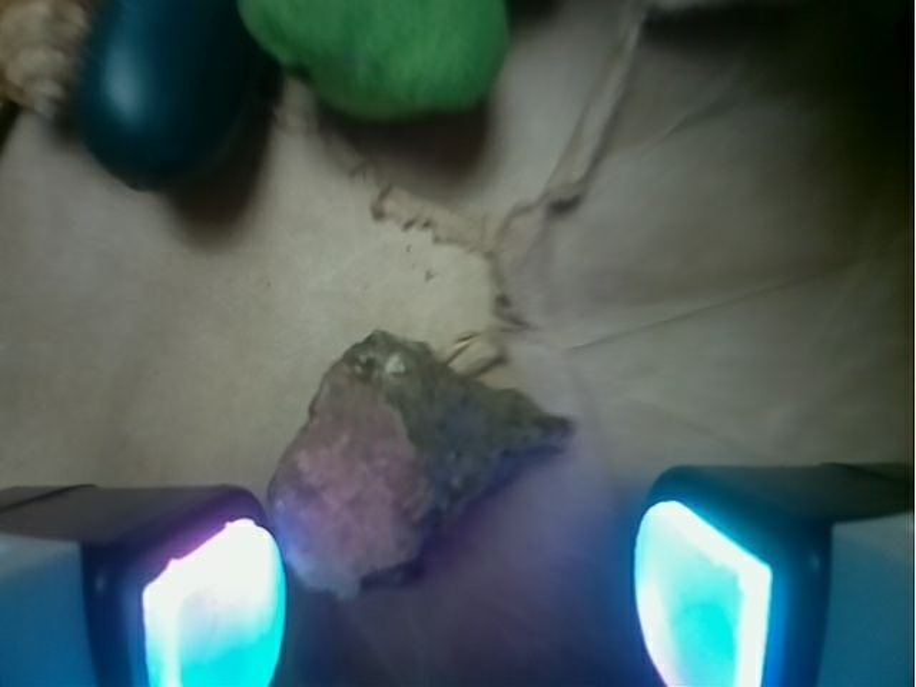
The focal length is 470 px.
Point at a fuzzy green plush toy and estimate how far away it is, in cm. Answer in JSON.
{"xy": [379, 57], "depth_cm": 5.6}
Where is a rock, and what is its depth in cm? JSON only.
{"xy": [405, 440], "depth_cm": 5.3}
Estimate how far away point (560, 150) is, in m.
0.077
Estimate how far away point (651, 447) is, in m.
0.075
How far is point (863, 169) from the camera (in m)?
0.069
